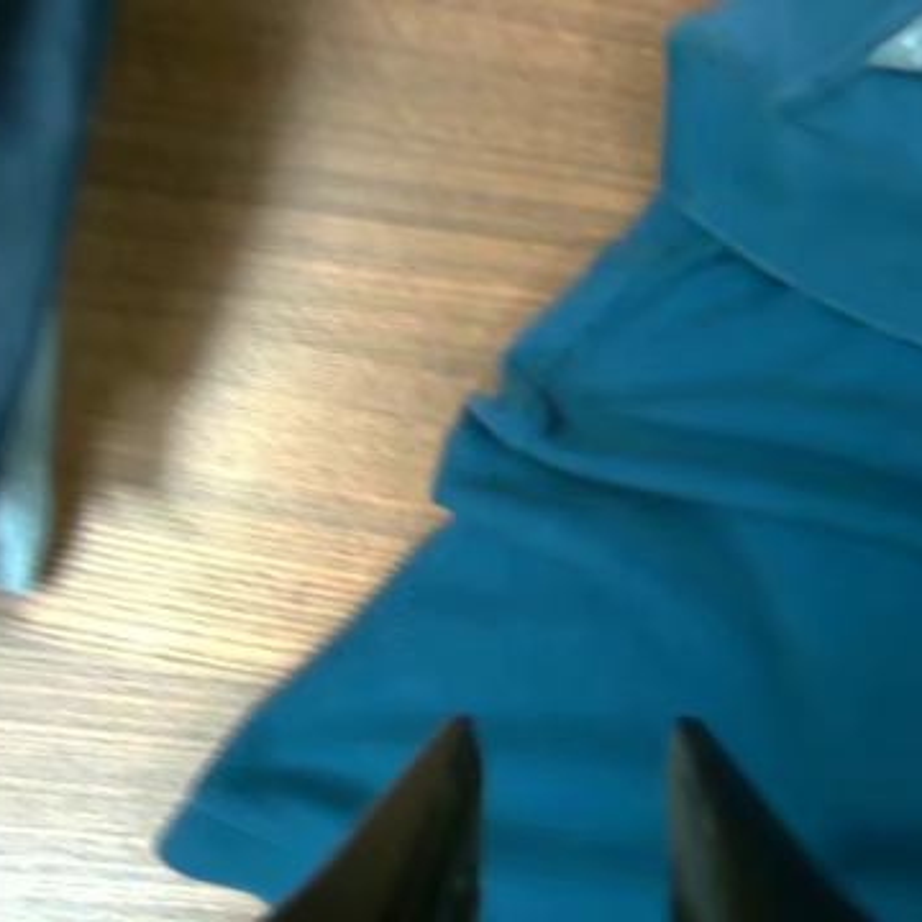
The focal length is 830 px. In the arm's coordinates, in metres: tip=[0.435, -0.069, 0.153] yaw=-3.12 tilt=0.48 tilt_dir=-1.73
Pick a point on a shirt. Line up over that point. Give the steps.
Shirt: pixel (918, 487)
Where the gripper would land: (527, 579)
Gap right in the image ≈ 0.125 m
Gap up in the image ≈ 0.028 m
Image right, in the arm's axes = (cos(yaw), sin(yaw)) = (cos(-3.12), sin(-3.12)) = (-1.000, -0.022)
Image up, in the arm's axes = (-sin(yaw), cos(yaw)) = (0.022, -1.000)
Move = gap right * image right + gap up * image up = 0.125 * (-1.000, -0.022) + 0.028 * (0.022, -1.000) = (-0.124, -0.031) m
Target = tip + move = (0.435, -0.069) + (-0.124, -0.031) = (0.311, -0.100) m
Distance to move = sqrt((-0.124)^2 + (-0.031)^2) = 0.128 m
Lined up before moving (within 0.02 m)? 0.128 >= 0.02, so no
